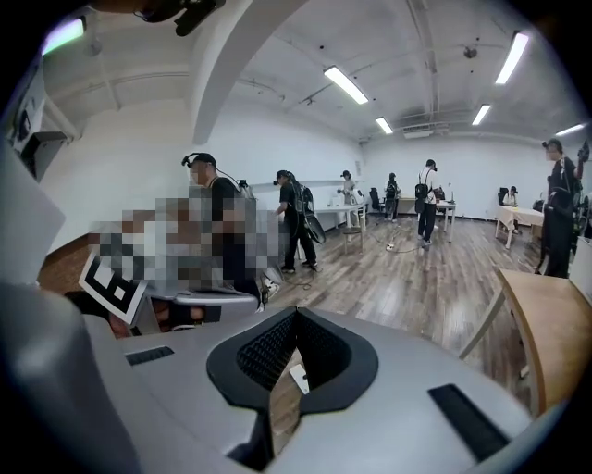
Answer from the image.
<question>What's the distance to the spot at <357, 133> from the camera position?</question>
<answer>Around 388 centimeters.</answer>
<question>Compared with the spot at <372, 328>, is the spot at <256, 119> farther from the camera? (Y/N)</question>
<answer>Y</answer>
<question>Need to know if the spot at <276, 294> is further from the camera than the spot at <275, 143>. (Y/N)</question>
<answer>N</answer>
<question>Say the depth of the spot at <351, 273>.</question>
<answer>About 186 centimeters from the camera.</answer>
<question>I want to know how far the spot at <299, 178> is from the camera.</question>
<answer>Close to 281 centimeters.</answer>
